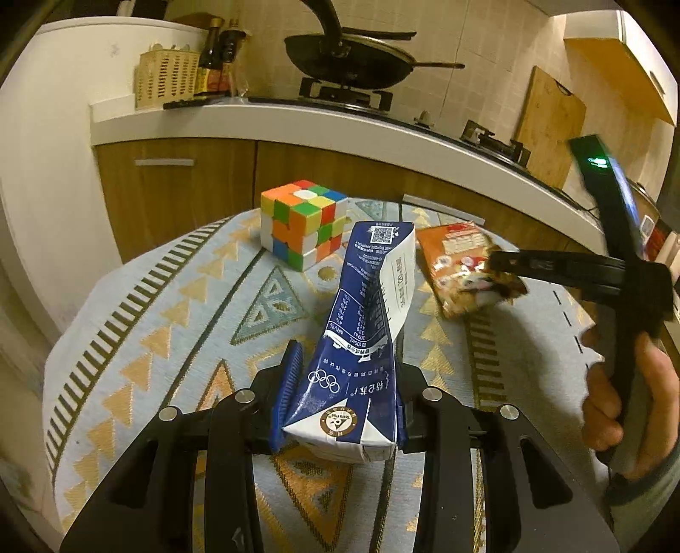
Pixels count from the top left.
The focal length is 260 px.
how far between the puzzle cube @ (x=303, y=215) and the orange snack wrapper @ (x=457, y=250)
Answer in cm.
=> 15.4
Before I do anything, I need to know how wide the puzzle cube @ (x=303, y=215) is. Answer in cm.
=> 7.5
